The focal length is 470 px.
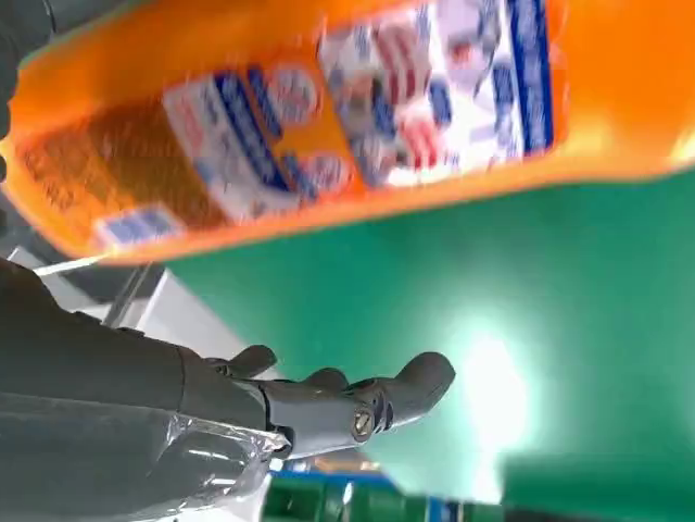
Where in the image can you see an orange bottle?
(356, 120)

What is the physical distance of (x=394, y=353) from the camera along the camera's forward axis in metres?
0.328

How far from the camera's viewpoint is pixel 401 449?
18.21 inches

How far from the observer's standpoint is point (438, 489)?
535mm

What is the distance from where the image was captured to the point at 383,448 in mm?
469

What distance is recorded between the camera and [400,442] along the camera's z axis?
1.480 ft

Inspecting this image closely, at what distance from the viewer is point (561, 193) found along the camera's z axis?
0.654 feet

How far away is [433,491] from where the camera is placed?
541 mm
